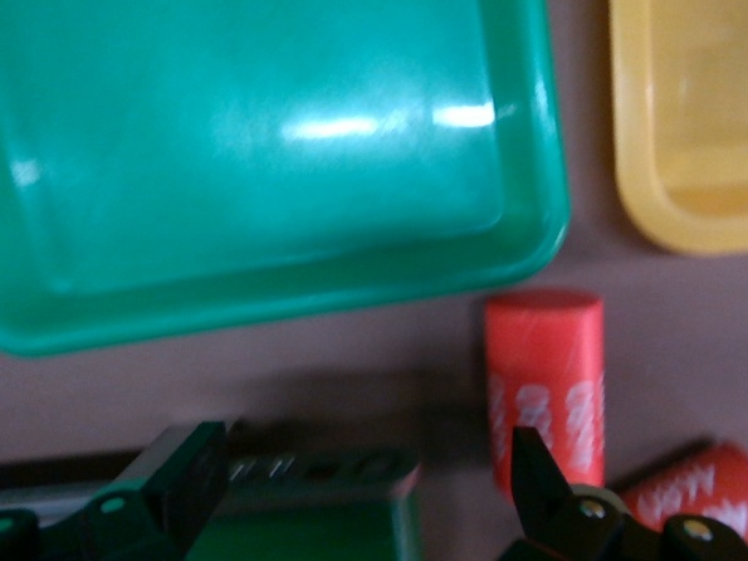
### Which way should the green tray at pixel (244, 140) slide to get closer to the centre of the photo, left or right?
Right

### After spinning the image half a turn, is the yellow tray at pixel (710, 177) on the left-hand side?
Yes

